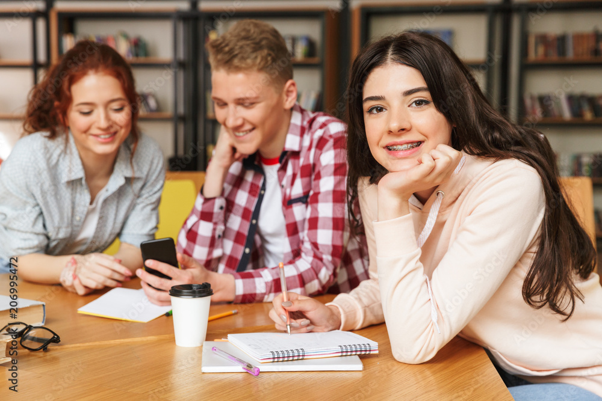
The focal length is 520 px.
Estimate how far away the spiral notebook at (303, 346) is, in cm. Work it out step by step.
Edges: (238, 348), (377, 343)
Physical size: about 24.8 cm
Apparent size = sqrt((377 - 238)^2 + (348 - 343)^2) = 139 px
Depth = focal length * physical size / apparent size = 520 * 24.8 / 139 = 92.8 cm
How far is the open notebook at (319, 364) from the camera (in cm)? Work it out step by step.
Edges: (201, 356), (359, 357)
Physical size: about 26.2 cm
Apparent size = sqrt((359 - 201)^2 + (357 - 356)^2) = 158 px
Depth = focal length * physical size / apparent size = 520 * 26.2 / 158 = 86.2 cm
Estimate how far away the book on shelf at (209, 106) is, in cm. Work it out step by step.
Edges: (208, 90), (210, 118)
Physical size: about 26.8 cm
Apparent size = sqrt((210 - 208)^2 + (118 - 90)^2) = 28 px
Depth = focal length * physical size / apparent size = 520 * 26.8 / 28 = 497.7 cm
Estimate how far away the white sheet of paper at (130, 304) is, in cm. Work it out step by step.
Edges: (91, 301), (170, 310)
Physical size: about 18.5 cm
Apparent size = sqrt((170 - 91)^2 + (310 - 301)^2) = 80 px
Depth = focal length * physical size / apparent size = 520 * 18.5 / 80 = 120.2 cm
